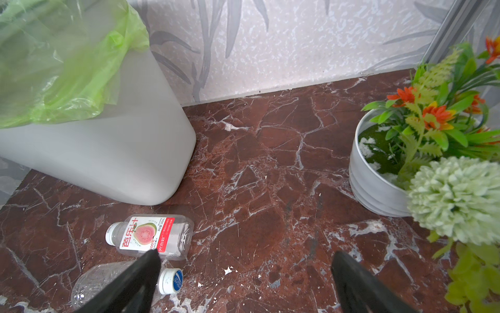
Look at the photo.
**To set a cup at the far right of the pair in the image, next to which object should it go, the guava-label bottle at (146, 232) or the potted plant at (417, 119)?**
The potted plant

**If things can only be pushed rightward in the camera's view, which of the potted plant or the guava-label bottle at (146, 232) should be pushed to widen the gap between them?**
The potted plant

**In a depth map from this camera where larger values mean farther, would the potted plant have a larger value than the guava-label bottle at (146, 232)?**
No

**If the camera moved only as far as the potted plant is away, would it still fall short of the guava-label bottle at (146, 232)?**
Yes

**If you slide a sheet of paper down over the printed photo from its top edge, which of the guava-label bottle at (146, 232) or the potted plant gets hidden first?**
The potted plant

